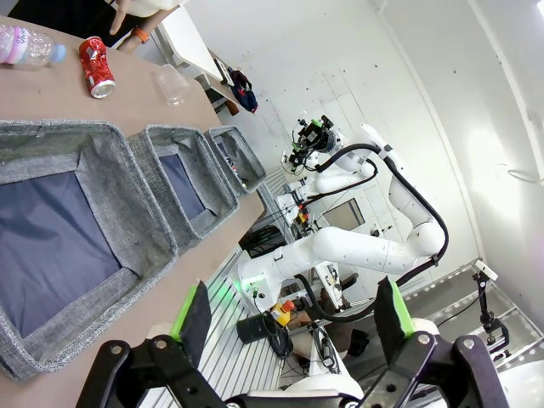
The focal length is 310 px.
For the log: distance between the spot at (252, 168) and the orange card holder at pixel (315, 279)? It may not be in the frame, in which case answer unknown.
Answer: unknown
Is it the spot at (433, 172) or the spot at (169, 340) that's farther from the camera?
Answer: The spot at (433, 172) lies farther out.
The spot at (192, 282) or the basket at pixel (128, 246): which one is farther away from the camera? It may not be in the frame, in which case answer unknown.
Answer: It would be the spot at (192, 282).
